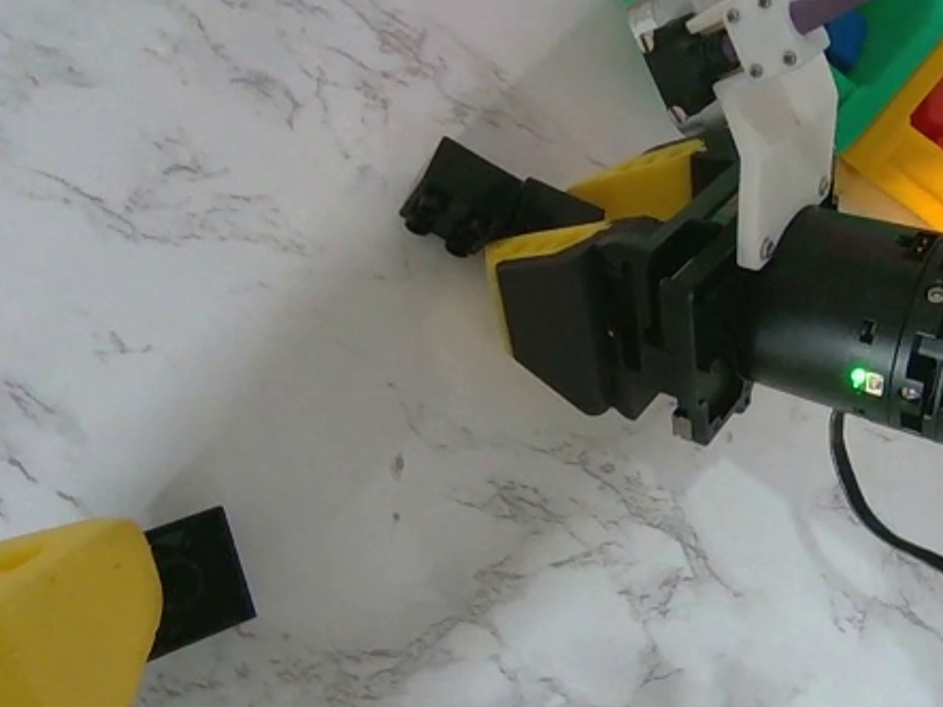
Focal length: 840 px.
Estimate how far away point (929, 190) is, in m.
0.378
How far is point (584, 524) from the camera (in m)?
0.297
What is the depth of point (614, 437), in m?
0.313
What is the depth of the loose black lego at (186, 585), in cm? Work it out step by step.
Physical size ≈ 3.2 cm
Opposite edges: (167, 525), (204, 638)
Size in the image = √((204 - 167)² + (638 - 525)²) = 119 px
Depth = focal length × physical size / size in the image = 840 × 3.2 / 119 = 22.6 cm
